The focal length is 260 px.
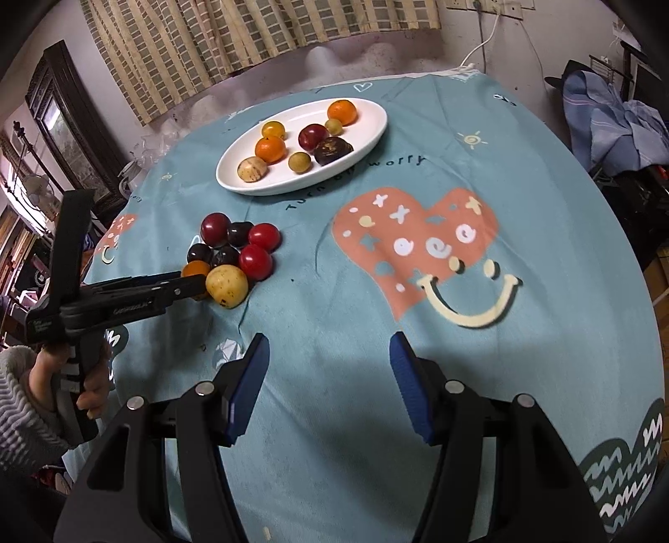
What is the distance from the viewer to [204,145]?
50.3 cm

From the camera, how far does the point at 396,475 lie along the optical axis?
4.64 inches

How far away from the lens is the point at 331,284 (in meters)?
0.209

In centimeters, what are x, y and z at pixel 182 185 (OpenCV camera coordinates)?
(-28.6, -16.9, 41.5)

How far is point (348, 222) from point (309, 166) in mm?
116

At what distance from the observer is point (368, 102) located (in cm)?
33.1

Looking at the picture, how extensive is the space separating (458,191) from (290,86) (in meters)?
1.046

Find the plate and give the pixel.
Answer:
(234, 180)

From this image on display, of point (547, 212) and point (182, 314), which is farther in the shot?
point (182, 314)

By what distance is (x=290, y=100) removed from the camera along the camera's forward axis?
50.2cm

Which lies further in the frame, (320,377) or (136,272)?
(136,272)

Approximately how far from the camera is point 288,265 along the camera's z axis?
231mm

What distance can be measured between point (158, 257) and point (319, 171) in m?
0.261

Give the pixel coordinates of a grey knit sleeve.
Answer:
(21,394)

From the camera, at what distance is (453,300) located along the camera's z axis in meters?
0.170

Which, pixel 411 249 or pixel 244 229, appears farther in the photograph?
pixel 244 229

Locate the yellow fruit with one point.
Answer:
(227, 285)

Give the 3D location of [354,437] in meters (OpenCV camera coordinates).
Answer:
(0.015, 0.106, 0.140)

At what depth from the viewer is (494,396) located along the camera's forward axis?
4.95 inches

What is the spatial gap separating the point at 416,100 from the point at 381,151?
0.569ft
